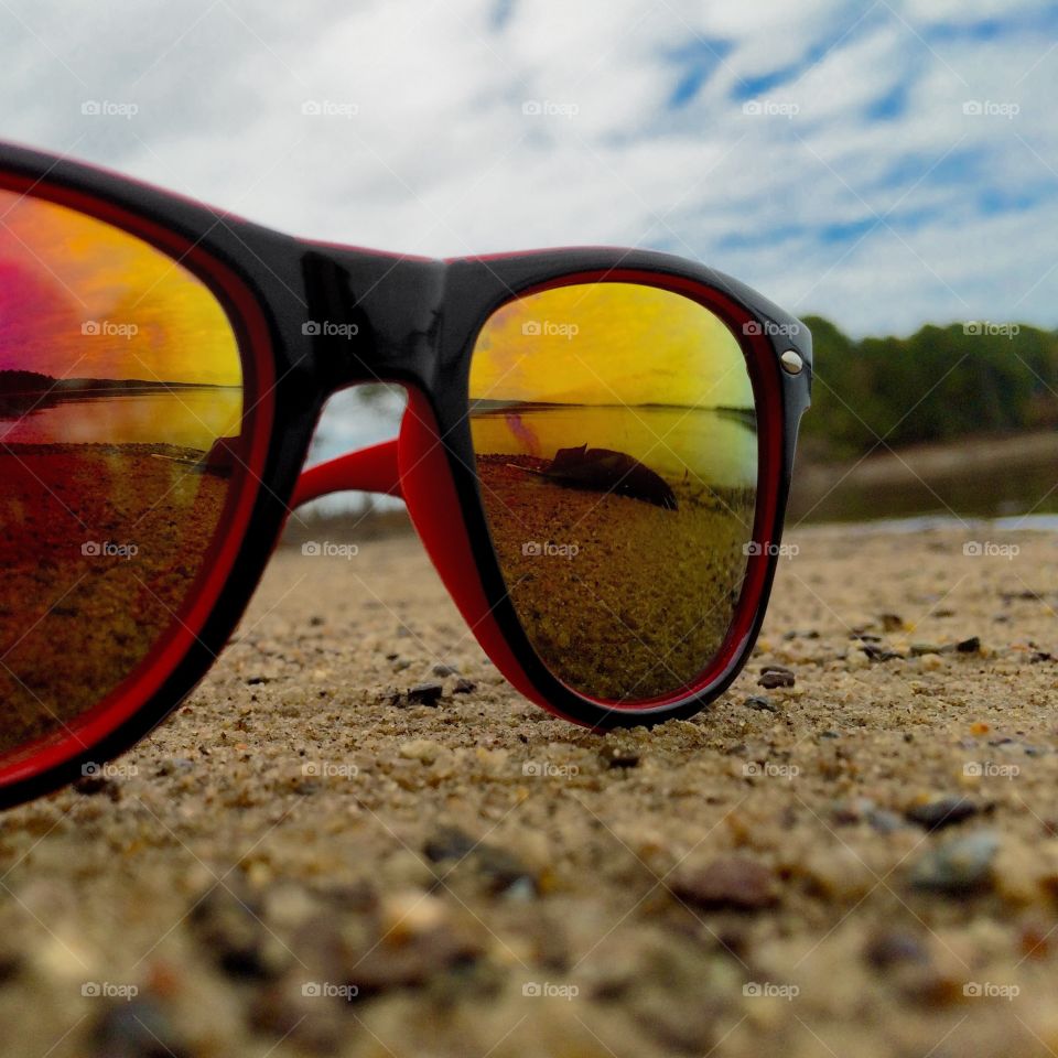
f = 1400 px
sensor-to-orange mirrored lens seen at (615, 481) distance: 14.2 centimeters
